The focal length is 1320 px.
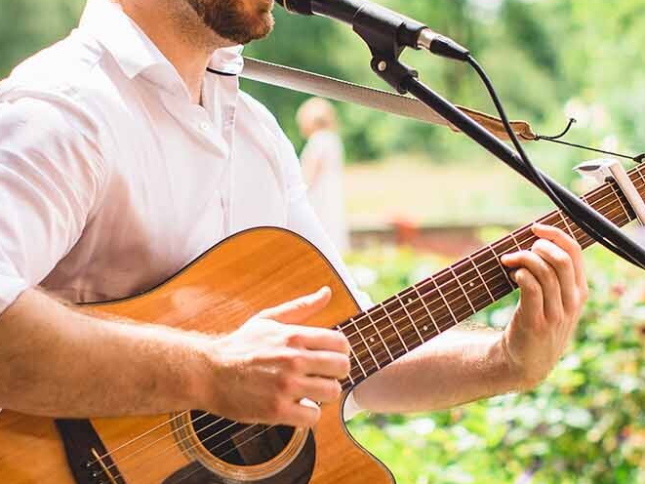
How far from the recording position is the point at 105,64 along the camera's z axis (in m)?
2.21

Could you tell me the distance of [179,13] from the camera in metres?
2.25

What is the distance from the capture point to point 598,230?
2.05m

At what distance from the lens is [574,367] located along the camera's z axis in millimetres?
5298

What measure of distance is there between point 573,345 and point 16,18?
3459 cm

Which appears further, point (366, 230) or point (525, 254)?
point (366, 230)

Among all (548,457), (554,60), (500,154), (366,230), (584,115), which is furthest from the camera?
(554,60)

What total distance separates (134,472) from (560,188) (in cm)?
80

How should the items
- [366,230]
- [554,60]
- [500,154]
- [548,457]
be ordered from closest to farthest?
[500,154], [548,457], [366,230], [554,60]

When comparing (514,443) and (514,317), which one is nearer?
(514,317)

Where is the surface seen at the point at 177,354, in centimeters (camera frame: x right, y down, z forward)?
(-21, 16, 193)

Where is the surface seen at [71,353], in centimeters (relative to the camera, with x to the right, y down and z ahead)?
(-35, 16, 188)

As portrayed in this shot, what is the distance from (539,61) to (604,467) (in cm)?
4169

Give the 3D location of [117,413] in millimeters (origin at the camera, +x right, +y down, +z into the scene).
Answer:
(-299, 251, 1953)

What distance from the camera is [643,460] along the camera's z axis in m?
5.09

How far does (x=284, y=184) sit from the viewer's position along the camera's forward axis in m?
2.50

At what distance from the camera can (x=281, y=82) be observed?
2.59m

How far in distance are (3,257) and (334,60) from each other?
40.1 metres

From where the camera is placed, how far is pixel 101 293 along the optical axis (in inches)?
85.9

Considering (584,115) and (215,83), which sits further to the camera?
(584,115)

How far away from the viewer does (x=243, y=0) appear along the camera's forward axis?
2.22 m

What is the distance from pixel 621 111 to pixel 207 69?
13.3 m

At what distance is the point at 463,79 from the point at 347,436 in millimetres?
35312
